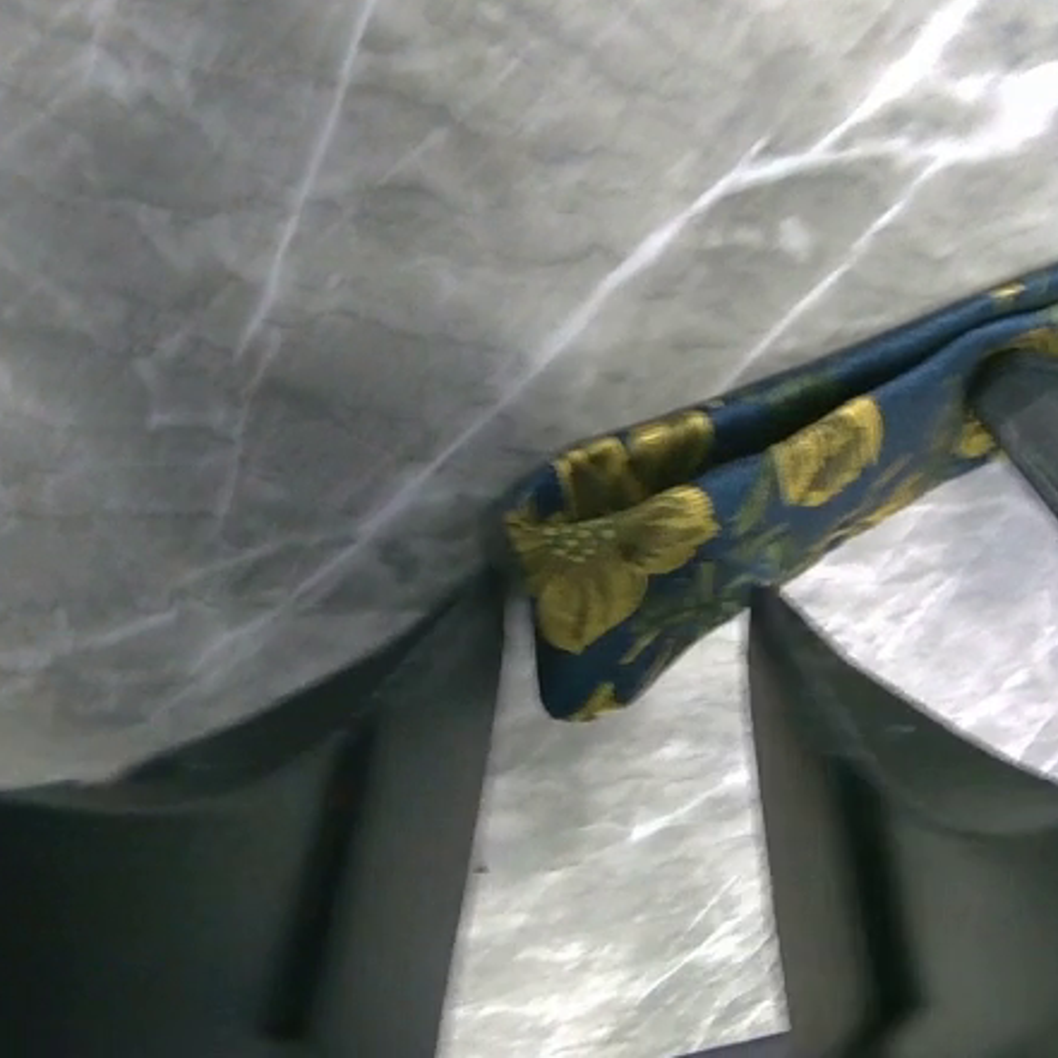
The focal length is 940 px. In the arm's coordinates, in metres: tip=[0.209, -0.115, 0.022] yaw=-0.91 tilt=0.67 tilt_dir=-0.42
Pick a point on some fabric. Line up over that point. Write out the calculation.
Fabric: at (641, 540)
Where the gripper would land: (624, 599)
Gap right in the picture ≈ -0.001 m
Gap up in the picture ≈ 0.017 m
Picture right, in the arm's axes = (cos(yaw), sin(yaw)) = (cos(-0.91), sin(-0.91)) = (0.614, -0.790)
Picture up, in the arm's axes = (-sin(yaw), cos(yaw)) = (0.790, 0.614)
Move = gap right × picture right + gap up × picture up = -0.001 × (0.614, -0.790) + 0.017 × (0.790, 0.614) = (0.013, 0.011) m
New position = tip + move = (0.209, -0.115) + (0.013, 0.011) = (0.222, -0.104) m
Length of the move = √(0.013² + 0.011²) = 0.017 m
Lined up before the move (within 0.02 m)? 0.017 < 0.02, so yes
